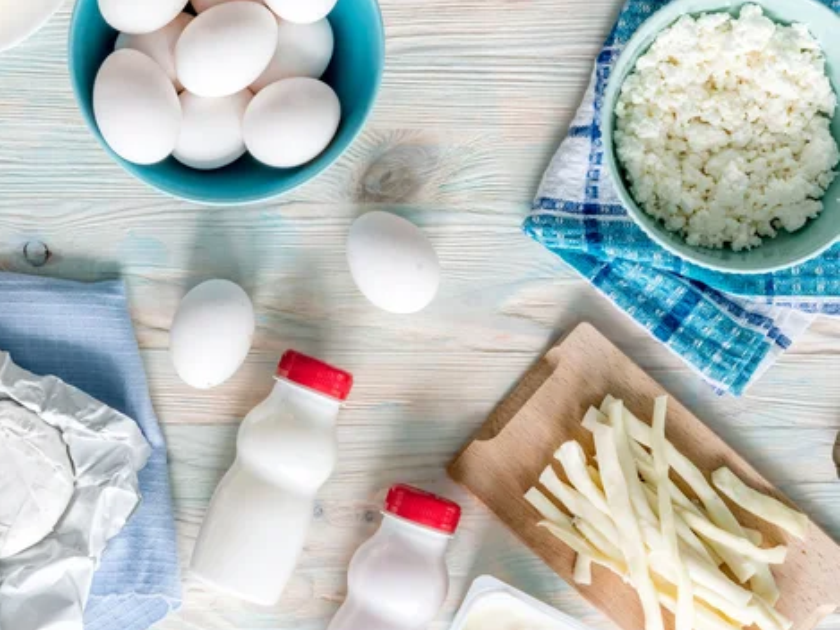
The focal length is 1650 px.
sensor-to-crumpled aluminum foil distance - 85.7 centimetres
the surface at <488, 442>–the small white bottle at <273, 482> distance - 12.1 centimetres
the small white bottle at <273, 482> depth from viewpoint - 85.3 centimetres
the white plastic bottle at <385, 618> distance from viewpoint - 86.3 centimetres
